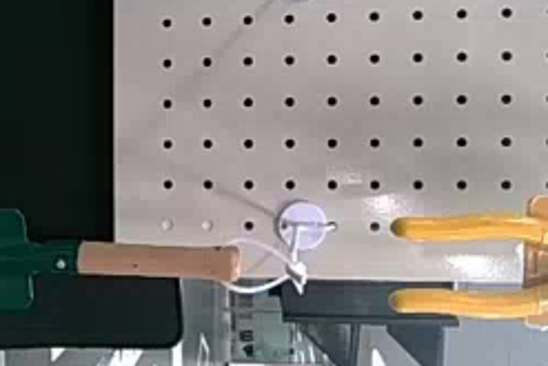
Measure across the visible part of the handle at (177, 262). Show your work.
Real size ≈ 8.8 cm
Endpoints: (78, 259), (238, 264)
Apparent size = √((238 - 78)² + (264 - 259)²) = 160 px
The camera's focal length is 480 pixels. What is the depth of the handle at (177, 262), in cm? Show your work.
Depth = focal length · real size / apparent size = 480 · 8.8 / 160 = 26.4 cm
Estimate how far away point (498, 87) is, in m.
0.321
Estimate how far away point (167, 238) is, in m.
0.346
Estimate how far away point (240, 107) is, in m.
0.340
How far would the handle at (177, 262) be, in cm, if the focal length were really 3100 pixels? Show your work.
Depth = focal length · real size / apparent size = 3100 · 8.8 / 160 = 170.5 cm
